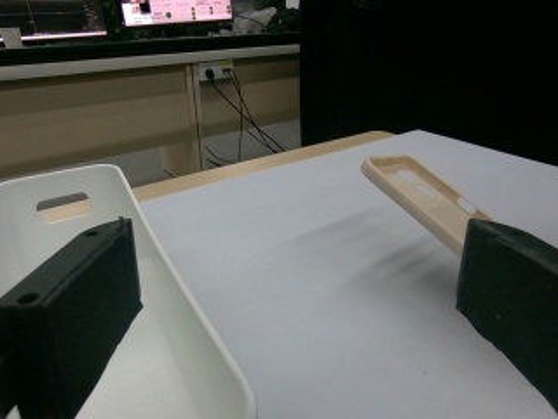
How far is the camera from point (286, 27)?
6.636 feet

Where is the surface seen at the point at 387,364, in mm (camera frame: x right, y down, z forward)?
(72, 103, 253)

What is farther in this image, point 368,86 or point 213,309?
point 368,86

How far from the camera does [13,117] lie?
4.827 feet

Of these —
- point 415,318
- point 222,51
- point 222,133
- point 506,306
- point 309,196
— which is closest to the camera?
point 506,306

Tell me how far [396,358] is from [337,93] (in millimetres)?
1423

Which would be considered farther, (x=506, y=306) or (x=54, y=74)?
(x=54, y=74)

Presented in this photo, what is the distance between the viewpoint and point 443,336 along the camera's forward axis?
27.5 centimetres

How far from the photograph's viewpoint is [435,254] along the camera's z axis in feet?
1.22

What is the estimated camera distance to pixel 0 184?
281mm

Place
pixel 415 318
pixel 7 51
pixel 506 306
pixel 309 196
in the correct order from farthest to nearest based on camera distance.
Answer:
1. pixel 7 51
2. pixel 309 196
3. pixel 415 318
4. pixel 506 306

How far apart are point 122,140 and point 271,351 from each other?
5.512ft

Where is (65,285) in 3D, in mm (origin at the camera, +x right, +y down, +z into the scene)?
(-37, 13, 65)

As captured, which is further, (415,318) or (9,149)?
(9,149)

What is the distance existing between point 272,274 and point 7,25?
6.566 feet

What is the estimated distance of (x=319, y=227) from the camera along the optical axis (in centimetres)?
41.3

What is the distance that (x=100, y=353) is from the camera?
0.249ft

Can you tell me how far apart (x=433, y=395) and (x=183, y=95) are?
5.760 ft

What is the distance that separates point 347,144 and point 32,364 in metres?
0.70

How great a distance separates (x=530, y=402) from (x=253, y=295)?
0.20m

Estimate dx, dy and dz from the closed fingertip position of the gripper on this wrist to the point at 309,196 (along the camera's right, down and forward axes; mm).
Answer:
(32, -24, 371)

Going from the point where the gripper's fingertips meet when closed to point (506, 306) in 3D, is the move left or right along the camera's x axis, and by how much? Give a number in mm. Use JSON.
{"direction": "right", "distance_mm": 42}

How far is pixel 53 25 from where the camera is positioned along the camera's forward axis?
173.0 centimetres

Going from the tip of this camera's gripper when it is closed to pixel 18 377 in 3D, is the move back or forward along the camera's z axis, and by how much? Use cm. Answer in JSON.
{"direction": "back", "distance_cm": 5.4}

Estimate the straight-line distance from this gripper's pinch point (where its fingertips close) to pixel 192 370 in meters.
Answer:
0.15

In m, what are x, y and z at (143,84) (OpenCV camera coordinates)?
(-0.601, -0.554, 1.665)

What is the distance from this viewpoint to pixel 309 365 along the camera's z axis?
250 millimetres
